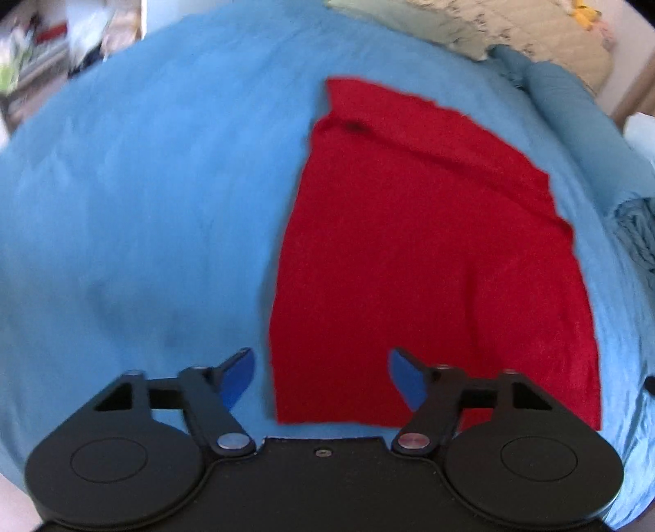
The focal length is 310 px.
is the spot at [441, 261] more distant from the lens than the spot at [578, 235]
Format: JSON Answer: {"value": false}
how far away is the spot at [155, 240] from the camera in this shot
Give it in cm. Format: JSON Answer: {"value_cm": 21.7}
How far off is the spot at [423, 341] from whoever took this picture (cm)? Format: JSON Answer: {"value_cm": 23.0}
How far away from the viewer does the spot at [462, 504] sit (cm)? Format: JSON Answer: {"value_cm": 3.9}
I'm checking: the spot at [295, 32] further than 20 centimeters from the camera? Format: JSON Answer: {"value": true}
What's the distance between the spot at [155, 240] and the spot at [159, 432] (cm)? Format: JSON Answer: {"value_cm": 19.9}
distance camera the spot at [159, 432]
Give it in cm. Format: JSON Answer: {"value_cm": 5.7}
